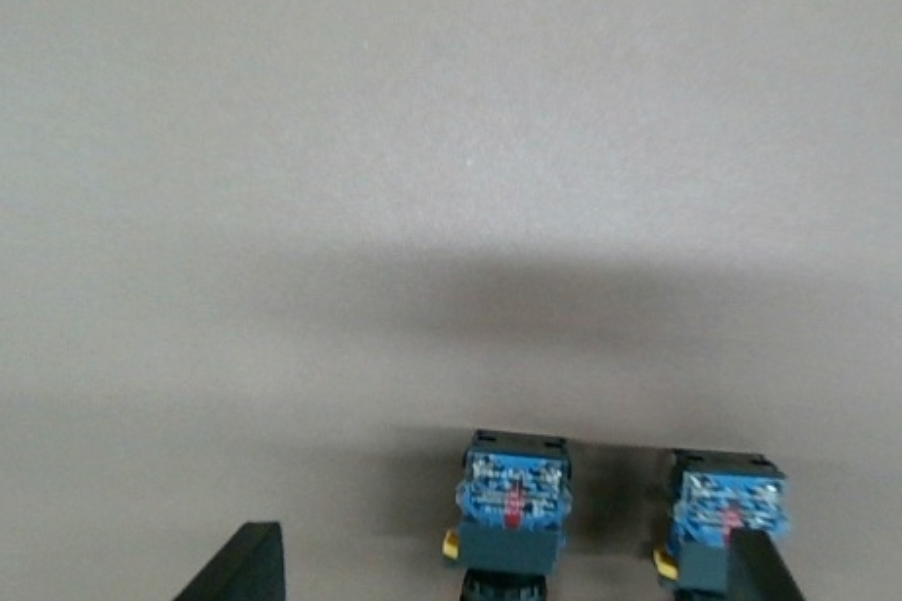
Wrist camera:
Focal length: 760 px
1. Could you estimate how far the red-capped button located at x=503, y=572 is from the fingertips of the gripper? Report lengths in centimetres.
8.9
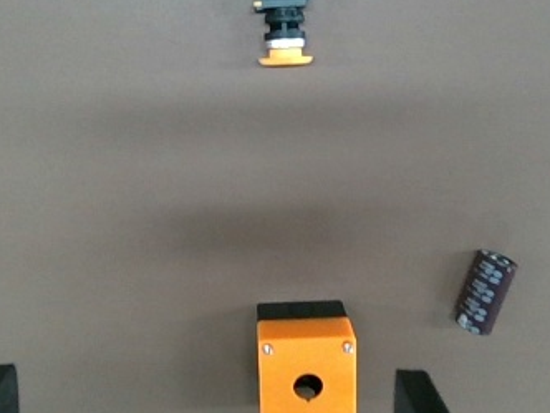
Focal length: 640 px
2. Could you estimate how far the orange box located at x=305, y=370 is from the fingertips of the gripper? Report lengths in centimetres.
32.6
